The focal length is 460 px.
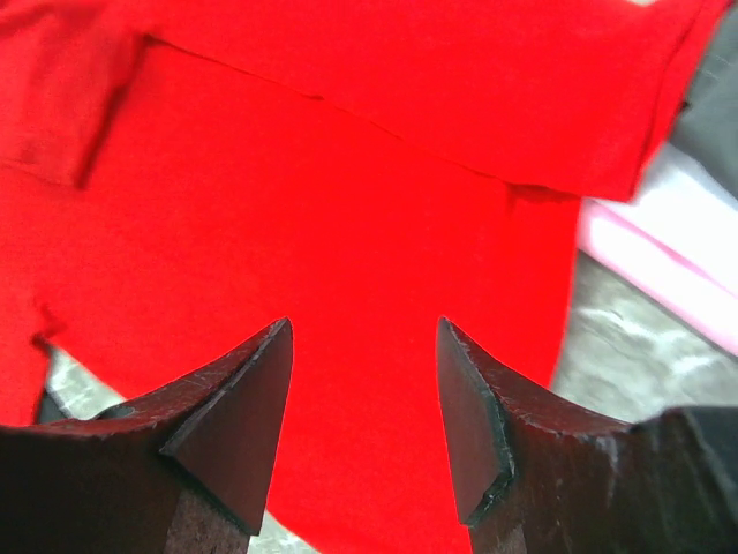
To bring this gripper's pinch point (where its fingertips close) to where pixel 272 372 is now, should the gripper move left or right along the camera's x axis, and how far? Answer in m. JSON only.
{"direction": "left", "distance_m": 0.023}

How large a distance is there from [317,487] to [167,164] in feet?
0.825

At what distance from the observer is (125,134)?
1.159 feet

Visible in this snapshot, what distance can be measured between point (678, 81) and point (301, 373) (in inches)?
9.72

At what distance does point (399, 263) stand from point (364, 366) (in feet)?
0.214

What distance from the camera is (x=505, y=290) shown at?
0.246m

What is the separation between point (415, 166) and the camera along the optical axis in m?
0.269

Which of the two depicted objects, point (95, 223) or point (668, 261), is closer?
point (668, 261)

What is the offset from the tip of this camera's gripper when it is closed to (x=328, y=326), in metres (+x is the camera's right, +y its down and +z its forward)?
(-0.026, 0.014, 0.135)

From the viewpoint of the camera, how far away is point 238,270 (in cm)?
31.0

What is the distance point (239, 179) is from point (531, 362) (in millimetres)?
222

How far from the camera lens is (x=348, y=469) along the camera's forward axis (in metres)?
0.274

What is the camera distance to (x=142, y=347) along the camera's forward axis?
33.6cm

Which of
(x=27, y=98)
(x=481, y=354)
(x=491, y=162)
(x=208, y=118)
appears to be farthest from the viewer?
(x=27, y=98)

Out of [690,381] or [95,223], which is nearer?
[690,381]

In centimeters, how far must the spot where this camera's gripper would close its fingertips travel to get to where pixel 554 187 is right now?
12.6

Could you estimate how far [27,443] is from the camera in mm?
43

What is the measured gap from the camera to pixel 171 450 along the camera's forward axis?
0.211ft

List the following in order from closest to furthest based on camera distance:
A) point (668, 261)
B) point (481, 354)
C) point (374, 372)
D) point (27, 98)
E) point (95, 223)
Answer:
1. point (481, 354)
2. point (668, 261)
3. point (374, 372)
4. point (95, 223)
5. point (27, 98)

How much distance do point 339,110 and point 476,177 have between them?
100 millimetres

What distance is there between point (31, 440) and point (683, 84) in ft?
0.771

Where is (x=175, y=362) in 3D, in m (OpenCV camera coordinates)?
(-0.145, 0.063, 0.325)

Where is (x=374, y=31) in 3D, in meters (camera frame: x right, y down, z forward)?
(-0.002, -0.150, 0.280)

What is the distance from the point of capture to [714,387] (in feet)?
0.719

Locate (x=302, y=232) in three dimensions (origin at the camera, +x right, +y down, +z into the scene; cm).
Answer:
(-4.9, -2.7, 29.4)

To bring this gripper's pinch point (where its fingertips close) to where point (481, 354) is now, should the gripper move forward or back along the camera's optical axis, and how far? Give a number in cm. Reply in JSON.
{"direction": "back", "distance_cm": 3.8}

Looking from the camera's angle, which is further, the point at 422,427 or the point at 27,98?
the point at 27,98
